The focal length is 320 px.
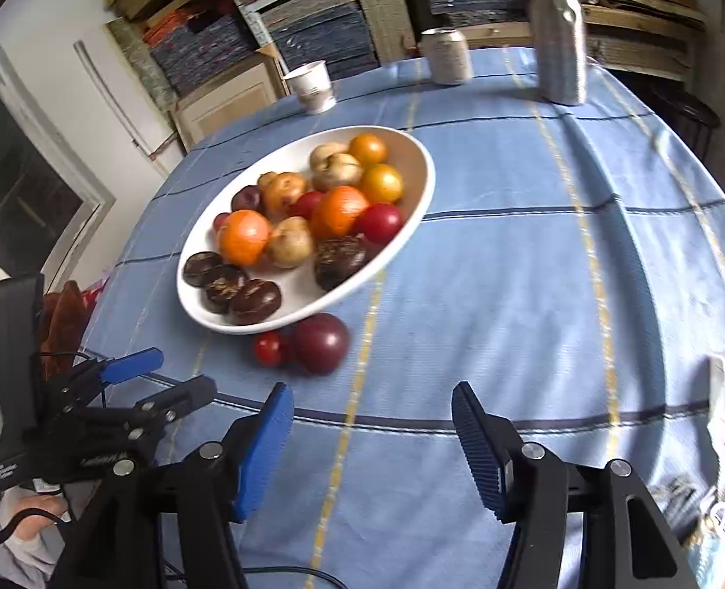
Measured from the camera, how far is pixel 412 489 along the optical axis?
0.149m

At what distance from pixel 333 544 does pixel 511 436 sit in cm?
13.5

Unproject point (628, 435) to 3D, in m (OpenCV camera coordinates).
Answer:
(0.144, 0.075, 0.115)

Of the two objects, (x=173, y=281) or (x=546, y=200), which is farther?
(x=173, y=281)

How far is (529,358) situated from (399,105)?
38.9 cm

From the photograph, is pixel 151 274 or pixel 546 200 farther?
pixel 151 274

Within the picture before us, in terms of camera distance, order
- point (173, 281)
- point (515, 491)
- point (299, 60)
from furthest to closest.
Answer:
1. point (299, 60)
2. point (173, 281)
3. point (515, 491)

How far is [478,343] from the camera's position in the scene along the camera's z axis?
18.3cm

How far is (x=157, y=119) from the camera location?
1200mm

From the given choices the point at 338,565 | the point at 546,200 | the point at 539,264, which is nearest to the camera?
the point at 338,565

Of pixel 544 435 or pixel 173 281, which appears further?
pixel 173 281

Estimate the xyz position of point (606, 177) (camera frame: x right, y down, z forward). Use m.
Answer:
(0.204, -0.102, 0.198)

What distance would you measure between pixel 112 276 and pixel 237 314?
1.352 ft

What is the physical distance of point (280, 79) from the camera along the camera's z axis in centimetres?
109.3

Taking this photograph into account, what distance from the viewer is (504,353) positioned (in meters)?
0.173

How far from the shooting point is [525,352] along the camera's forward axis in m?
0.168

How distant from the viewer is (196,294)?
10.37 inches

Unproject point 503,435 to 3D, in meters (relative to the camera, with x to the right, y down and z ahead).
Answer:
(0.041, 0.041, 0.080)

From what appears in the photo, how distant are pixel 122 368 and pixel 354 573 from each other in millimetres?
220

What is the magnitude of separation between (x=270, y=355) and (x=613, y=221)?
0.271 meters

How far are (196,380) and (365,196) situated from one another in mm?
179

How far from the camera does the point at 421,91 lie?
408 millimetres

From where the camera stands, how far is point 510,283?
0.196 m
